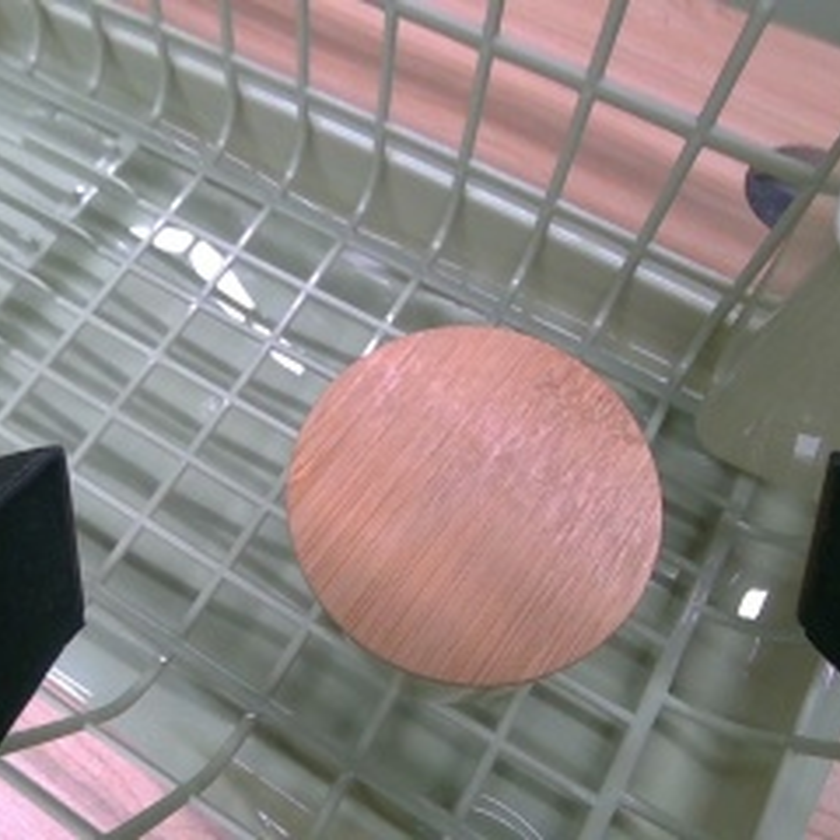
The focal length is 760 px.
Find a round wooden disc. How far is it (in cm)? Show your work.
Pixel: (477, 481)
Edges: (310, 424), (642, 590)
Size in pixels = sqrt((642 - 310)^2 + (590 - 424)^2) = 371 px
Real size ≈ 6.6 cm
Distance = focal length * real size / size in pixels = 760 * 6.6 / 371 = 13.5 cm
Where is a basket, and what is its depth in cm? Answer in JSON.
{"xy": [22, 225], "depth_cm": 27.9}
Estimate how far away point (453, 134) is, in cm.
31.3
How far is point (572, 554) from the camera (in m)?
0.13
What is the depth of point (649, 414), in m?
0.25
